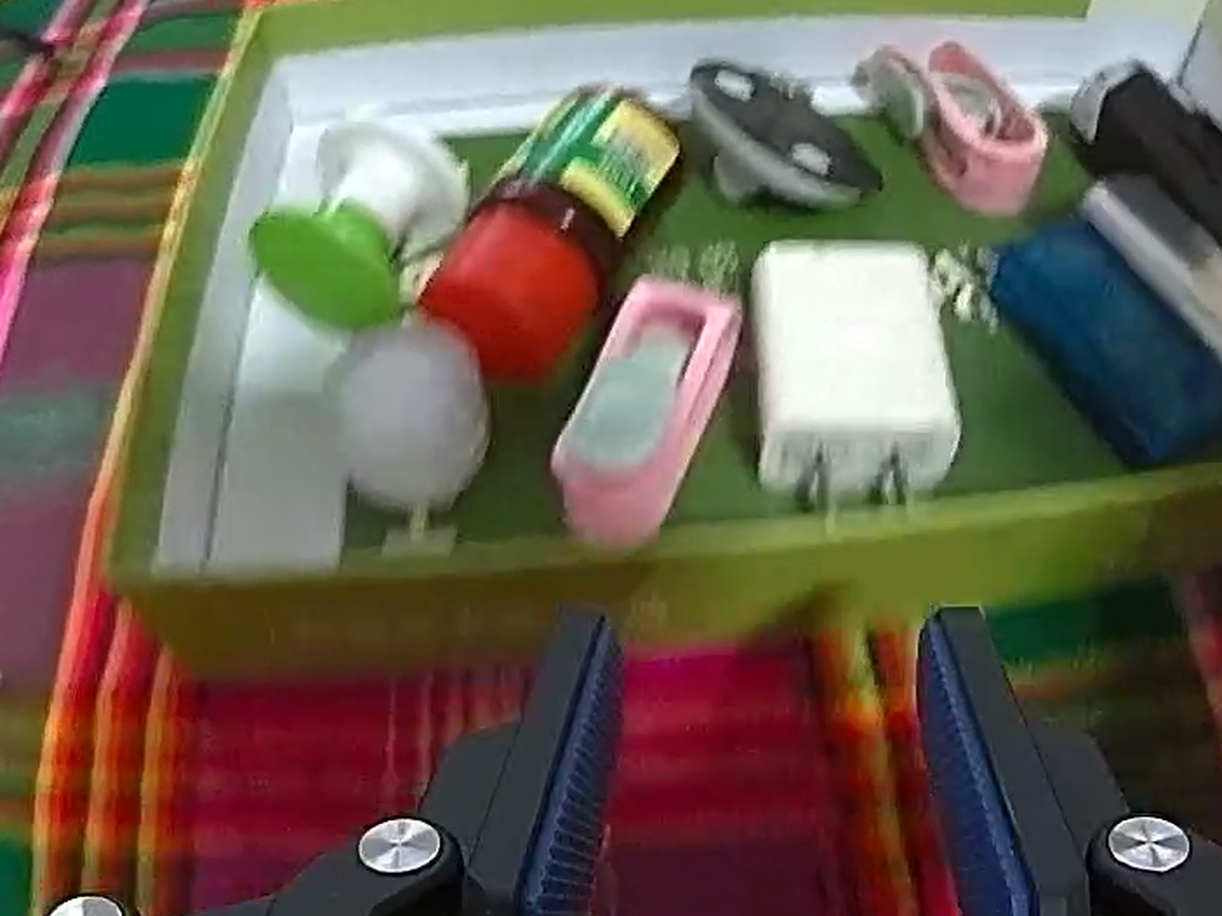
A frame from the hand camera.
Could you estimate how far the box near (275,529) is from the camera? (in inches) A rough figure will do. The depth is 7 in.
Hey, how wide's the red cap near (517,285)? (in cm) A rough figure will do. My estimate is 3 cm.
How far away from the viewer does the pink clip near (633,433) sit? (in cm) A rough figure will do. Its depth is about 16 cm.
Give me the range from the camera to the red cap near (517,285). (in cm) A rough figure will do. 17 cm or so.
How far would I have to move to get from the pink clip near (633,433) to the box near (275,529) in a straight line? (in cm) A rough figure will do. They're about 7 cm apart.
